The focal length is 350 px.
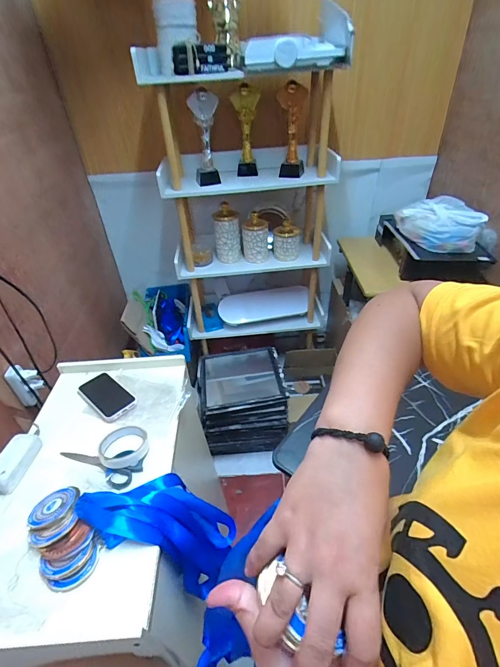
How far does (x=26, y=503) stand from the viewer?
1.923 feet

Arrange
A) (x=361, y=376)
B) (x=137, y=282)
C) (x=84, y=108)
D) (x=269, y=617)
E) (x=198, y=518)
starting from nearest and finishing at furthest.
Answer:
(x=269, y=617)
(x=361, y=376)
(x=198, y=518)
(x=84, y=108)
(x=137, y=282)

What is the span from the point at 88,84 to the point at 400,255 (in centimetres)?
131.4

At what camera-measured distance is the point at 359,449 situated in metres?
0.255

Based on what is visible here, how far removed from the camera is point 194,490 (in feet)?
4.457

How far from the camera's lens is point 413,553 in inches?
9.03

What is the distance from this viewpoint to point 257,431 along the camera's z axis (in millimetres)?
1476

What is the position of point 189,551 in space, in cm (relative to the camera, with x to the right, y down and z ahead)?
(-10.0, 35.8, 56.7)

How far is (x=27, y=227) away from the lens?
38.44 inches

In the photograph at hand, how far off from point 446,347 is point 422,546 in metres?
0.172

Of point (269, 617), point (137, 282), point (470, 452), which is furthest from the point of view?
point (137, 282)

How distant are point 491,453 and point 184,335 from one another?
1403 mm

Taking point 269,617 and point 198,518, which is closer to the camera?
point 269,617

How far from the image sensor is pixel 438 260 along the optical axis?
1.186 meters

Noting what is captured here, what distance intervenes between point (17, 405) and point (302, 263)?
3.614 ft

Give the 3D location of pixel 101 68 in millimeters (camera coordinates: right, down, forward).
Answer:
(-459, -819, 1067)

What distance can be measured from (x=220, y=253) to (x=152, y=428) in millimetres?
894

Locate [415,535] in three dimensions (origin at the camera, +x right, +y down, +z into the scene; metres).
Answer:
(0.112, 0.137, 0.234)

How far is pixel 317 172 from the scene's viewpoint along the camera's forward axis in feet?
4.140

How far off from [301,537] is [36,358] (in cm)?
94.5

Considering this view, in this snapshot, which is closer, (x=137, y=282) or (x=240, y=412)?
(x=240, y=412)

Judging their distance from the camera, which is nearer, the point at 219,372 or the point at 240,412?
the point at 240,412

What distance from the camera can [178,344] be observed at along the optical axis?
5.090 ft
